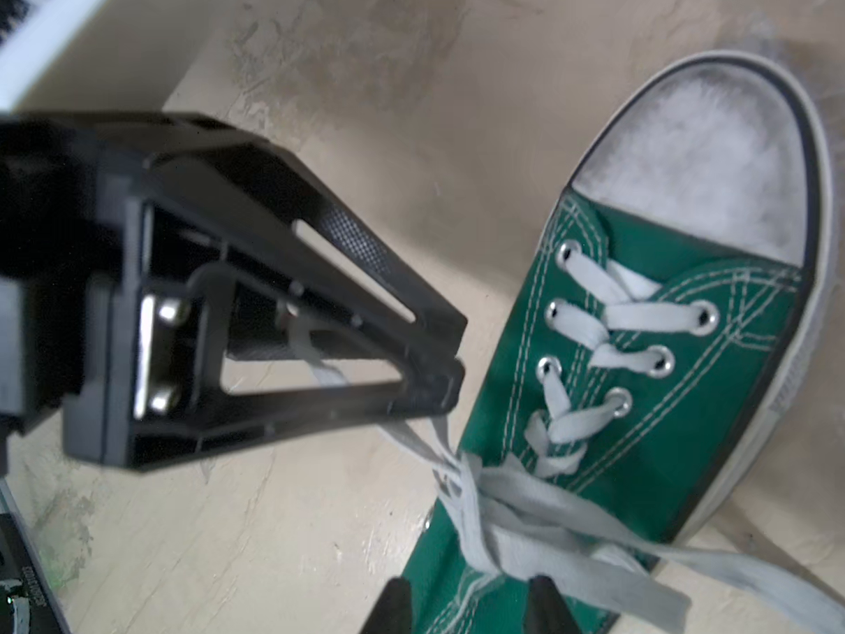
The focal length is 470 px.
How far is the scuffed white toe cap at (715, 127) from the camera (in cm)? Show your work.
Actual span ≈ 5.1 cm
Endpoints: (685, 232), (737, 56)
Span in the image = √((737 − 685)² + (232 − 56)²) = 184 px
Depth = focal length × actual span / span in the image = 470 × 5.1 / 184 = 13.0 cm
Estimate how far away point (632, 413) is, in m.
0.146
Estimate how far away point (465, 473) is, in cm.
13.1
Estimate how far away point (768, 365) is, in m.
0.134
